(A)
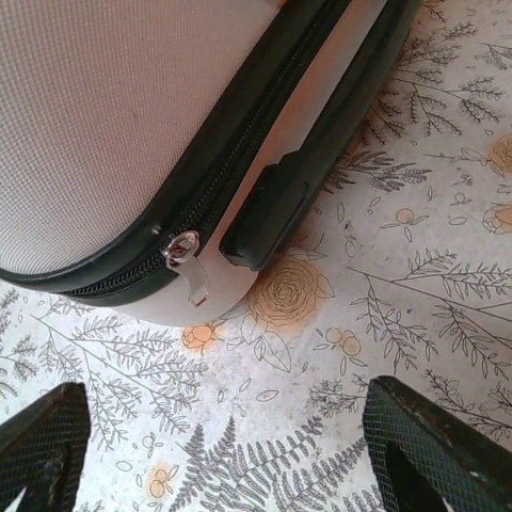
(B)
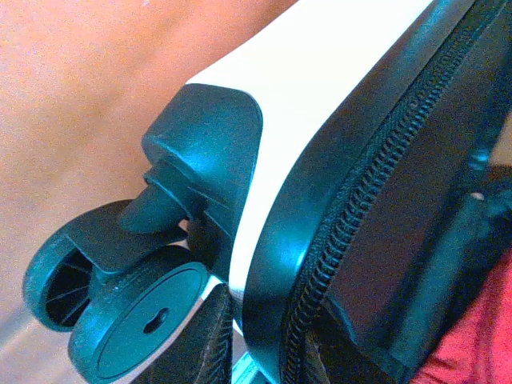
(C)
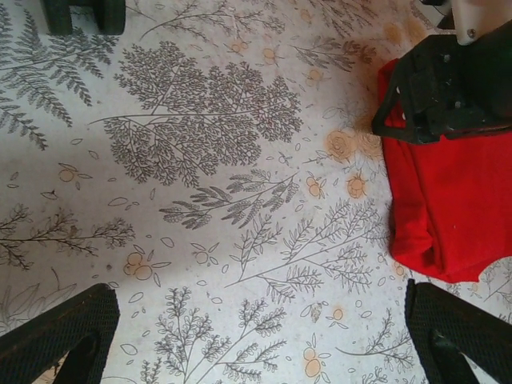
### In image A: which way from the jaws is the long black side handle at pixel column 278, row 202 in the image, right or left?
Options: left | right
right

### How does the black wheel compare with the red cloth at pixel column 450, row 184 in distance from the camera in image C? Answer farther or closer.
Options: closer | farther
closer

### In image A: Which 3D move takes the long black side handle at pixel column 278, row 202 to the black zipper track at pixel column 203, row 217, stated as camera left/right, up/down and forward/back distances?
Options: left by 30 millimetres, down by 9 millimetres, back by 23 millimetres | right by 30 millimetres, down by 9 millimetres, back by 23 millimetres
left by 30 millimetres, down by 9 millimetres, back by 23 millimetres

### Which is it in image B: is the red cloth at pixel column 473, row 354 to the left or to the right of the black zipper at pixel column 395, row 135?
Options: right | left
right

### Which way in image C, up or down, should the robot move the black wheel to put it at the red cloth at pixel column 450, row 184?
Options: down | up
down

